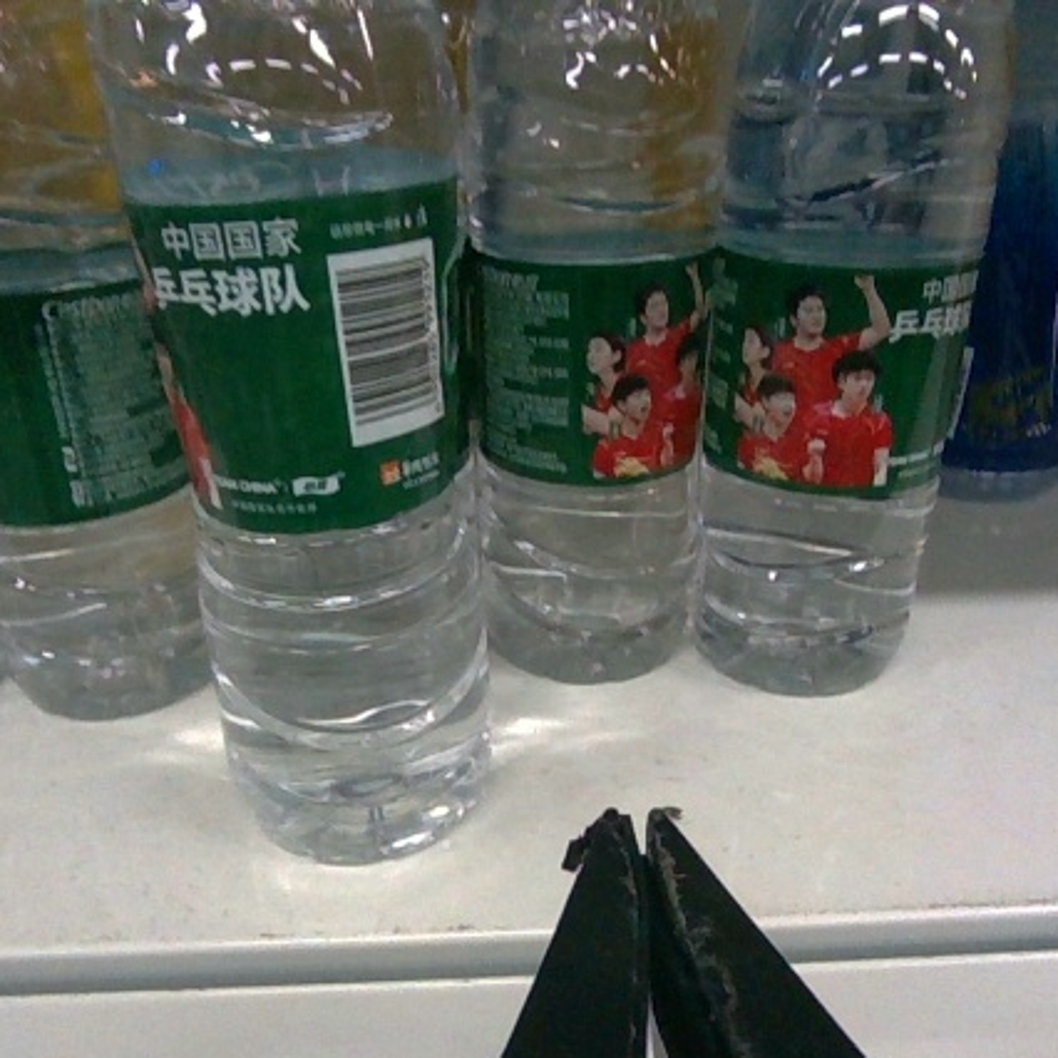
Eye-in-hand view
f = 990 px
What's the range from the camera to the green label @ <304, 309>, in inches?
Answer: 6.1 in, roughly.
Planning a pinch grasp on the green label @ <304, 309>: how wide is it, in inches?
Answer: Something like 2.0 in.
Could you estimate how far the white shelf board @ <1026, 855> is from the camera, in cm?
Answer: Close to 22.5 cm.
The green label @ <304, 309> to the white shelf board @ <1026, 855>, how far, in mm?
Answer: About 195 mm apart.
